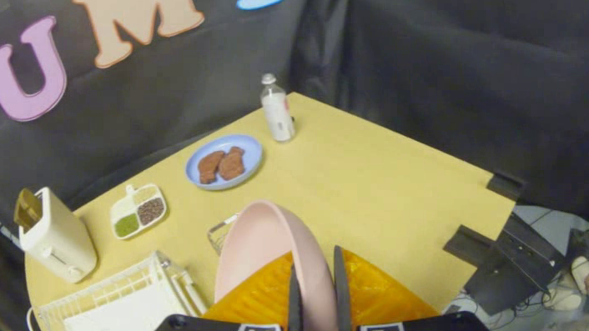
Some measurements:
The range from the camera to the small bottle at (277, 108) is 26.6 in.
Seen from the camera, the wooden table at (367, 187) lies at a depth of 21.6 in.
The depth of the spot at (406, 17) is 32.1 in.
Between the spot at (537, 205) and the spot at (153, 181), the one closer to the camera is the spot at (153, 181).
The z-distance from the camera to the spot at (339, 123) is 29.9 in.
From the lens, the spot at (484, 308) is about 26.8 in away.
As for the spot at (410, 107) and the spot at (103, 172), the farther away is the spot at (410, 107).
The segment joining the wooden table at (367, 187) and the small bottle at (277, 108) has a length of 12.5 in.
